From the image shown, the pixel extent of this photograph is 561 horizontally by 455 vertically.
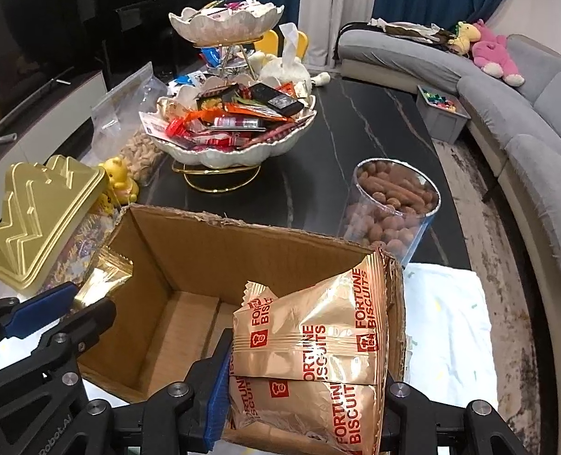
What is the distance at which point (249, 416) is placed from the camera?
0.256 feet

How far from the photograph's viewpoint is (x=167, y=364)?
0.269m

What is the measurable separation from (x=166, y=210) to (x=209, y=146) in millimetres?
200

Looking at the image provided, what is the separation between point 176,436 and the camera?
0.169 feet

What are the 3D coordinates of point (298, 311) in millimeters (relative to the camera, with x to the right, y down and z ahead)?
(5, 25, 82)

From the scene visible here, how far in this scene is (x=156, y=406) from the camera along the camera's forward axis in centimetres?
6.1

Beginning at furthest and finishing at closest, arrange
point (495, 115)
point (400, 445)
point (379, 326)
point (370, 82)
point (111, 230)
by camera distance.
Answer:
point (370, 82) → point (495, 115) → point (111, 230) → point (379, 326) → point (400, 445)

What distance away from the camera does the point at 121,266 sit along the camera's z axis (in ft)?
0.490

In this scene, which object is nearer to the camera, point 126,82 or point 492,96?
point 126,82

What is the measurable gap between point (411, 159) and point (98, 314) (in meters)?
0.604

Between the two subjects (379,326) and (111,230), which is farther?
(111,230)

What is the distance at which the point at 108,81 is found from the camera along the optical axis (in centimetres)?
127.1

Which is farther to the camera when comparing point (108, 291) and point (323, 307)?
point (108, 291)

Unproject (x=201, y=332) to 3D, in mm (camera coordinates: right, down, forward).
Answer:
(-89, 116, 296)

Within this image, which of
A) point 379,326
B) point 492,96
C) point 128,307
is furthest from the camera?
point 492,96

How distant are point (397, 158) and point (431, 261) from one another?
259 millimetres

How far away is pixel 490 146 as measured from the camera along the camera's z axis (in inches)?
40.41

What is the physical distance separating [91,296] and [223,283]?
16.5 centimetres

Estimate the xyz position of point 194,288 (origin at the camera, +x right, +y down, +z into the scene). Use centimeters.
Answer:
(-10.0, 6.9, 31.5)

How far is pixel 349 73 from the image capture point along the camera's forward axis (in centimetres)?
154.9

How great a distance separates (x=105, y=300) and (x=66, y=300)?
1.28 inches

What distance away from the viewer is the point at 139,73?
45.4 cm

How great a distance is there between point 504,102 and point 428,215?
1373 mm
